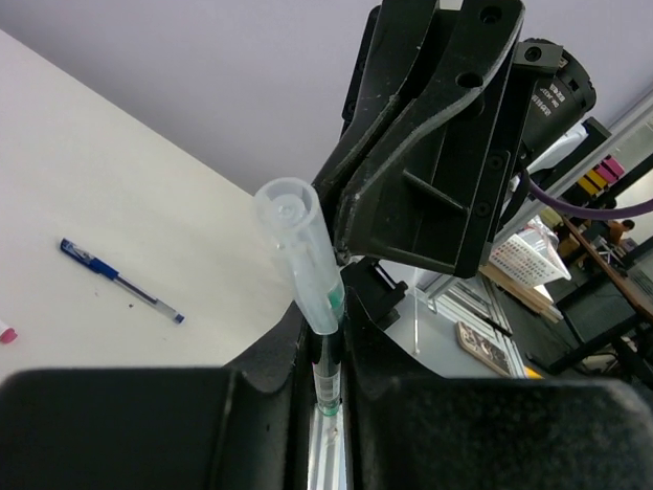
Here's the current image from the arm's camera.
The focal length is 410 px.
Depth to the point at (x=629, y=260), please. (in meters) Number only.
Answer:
4.188
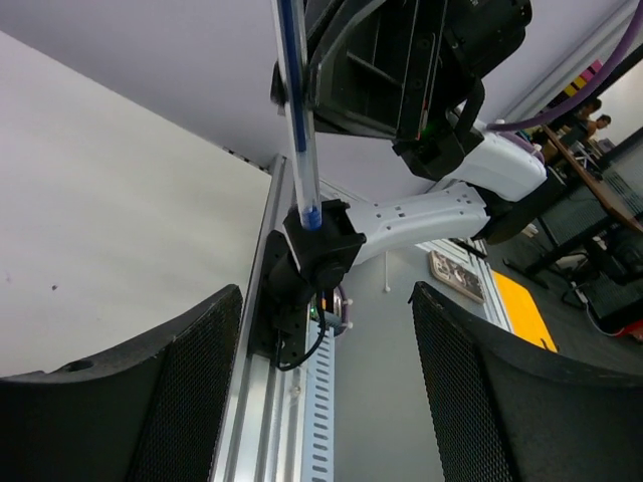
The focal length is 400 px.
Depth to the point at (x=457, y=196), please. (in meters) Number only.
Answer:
0.476
